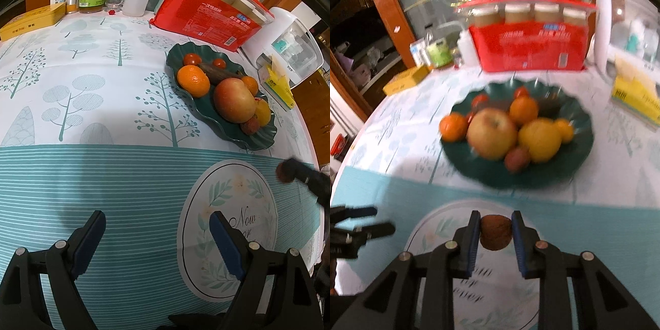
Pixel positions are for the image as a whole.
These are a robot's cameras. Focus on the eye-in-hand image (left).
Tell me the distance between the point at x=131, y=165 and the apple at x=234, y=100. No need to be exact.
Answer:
15 centimetres
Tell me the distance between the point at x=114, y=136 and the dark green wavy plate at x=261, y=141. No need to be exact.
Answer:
23 centimetres
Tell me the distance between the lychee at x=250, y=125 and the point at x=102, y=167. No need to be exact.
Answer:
21 centimetres
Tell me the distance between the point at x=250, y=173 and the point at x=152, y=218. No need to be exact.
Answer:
16 centimetres
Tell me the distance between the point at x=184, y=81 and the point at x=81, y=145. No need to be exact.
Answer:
14 centimetres
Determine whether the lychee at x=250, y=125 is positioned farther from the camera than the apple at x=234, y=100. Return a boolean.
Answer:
true
